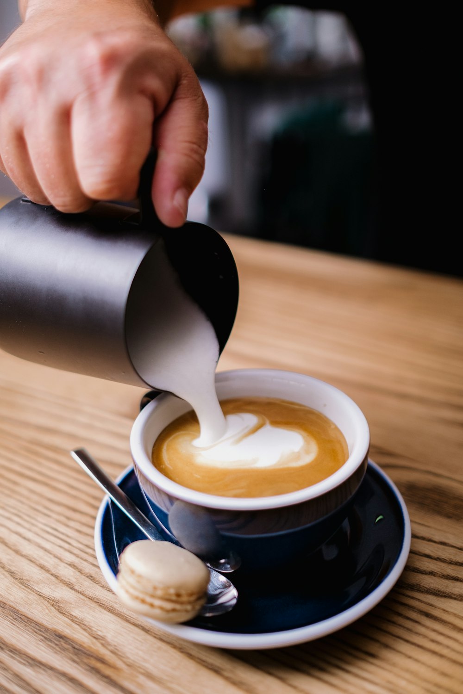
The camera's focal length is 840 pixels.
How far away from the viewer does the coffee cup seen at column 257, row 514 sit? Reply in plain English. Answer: Roughly 36.4 cm from the viewpoint.
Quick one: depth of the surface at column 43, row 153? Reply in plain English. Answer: Around 37.2 cm.
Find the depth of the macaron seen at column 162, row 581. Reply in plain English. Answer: The depth is 34.8 cm.
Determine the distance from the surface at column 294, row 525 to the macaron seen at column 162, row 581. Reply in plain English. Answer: Looks like 6.4 cm.
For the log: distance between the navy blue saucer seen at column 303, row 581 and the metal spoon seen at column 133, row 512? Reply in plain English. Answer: Roughly 8.9 cm.
